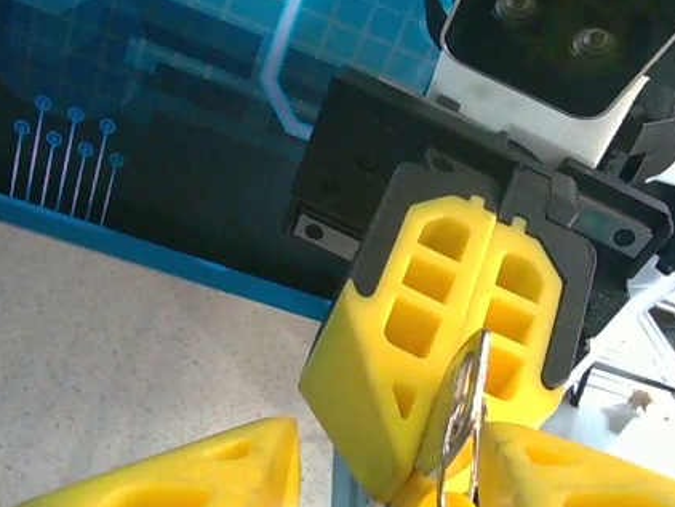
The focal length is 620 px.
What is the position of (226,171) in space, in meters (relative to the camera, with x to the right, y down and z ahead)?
(-0.133, -0.099, 0.759)

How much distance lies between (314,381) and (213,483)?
6.6 centimetres

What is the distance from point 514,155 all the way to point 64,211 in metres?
0.749

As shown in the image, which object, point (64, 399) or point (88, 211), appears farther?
point (88, 211)

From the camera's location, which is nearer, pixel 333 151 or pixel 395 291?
pixel 395 291

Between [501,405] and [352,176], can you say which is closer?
[501,405]

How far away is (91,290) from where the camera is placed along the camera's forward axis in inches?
27.38

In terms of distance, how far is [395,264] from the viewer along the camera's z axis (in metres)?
0.130

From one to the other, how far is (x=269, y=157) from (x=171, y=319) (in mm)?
217

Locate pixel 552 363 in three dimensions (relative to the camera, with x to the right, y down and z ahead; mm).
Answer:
(45, 23, 128)

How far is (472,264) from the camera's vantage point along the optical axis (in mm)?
134

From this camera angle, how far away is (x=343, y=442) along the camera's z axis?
0.129m

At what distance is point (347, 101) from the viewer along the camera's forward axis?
15.8cm

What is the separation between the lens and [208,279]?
2.627 feet

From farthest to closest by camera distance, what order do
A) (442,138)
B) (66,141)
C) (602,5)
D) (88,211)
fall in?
(88,211), (66,141), (442,138), (602,5)

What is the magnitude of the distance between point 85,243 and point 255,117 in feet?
0.854

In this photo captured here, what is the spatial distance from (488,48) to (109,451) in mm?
518

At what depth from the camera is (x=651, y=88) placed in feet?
0.821

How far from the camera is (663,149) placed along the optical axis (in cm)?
26.2

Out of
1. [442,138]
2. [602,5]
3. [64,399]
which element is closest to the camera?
[602,5]

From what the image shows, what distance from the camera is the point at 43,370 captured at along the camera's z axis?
59.1 cm

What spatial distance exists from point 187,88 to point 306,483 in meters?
0.438

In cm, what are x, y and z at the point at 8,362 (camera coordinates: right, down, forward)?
(-29.6, 9.7, 58.4)
